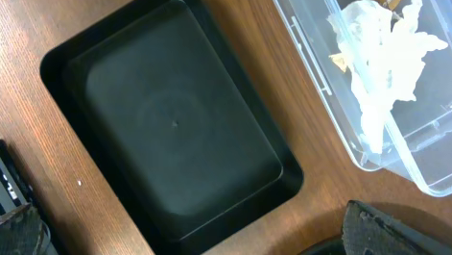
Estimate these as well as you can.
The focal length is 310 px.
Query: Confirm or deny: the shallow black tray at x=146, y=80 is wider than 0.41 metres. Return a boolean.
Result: false
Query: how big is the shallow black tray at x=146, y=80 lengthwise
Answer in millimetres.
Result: about 280 millimetres
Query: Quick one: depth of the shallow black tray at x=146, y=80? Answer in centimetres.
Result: about 36.4 centimetres
